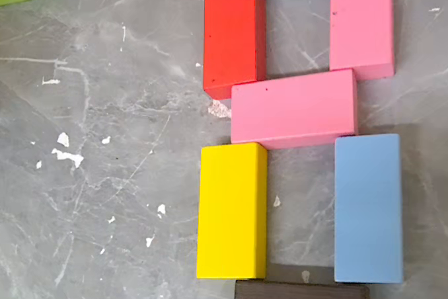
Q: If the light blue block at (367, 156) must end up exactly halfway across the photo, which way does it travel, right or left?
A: left
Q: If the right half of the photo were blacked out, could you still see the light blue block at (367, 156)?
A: no
